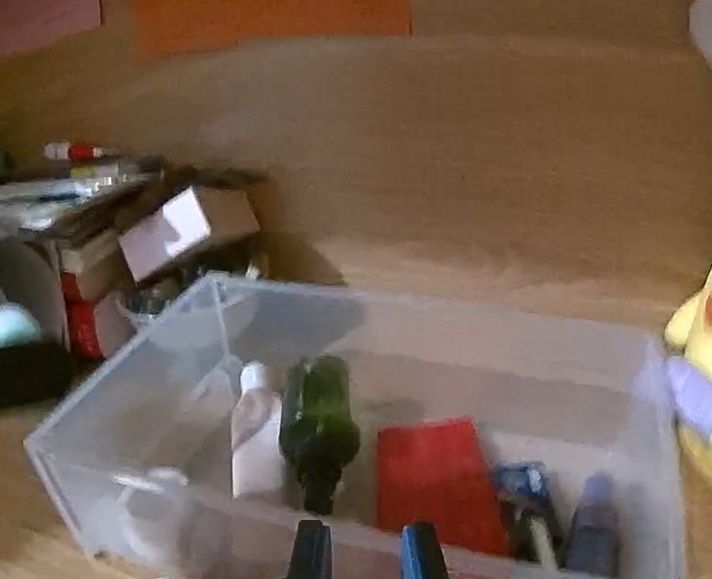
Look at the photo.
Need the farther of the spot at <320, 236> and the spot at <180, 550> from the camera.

I'd go with the spot at <320, 236>.

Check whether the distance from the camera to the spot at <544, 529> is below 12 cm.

Nope

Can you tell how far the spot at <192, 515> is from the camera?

19.4 cm or so.

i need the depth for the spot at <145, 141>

About 42.9 cm from the camera.

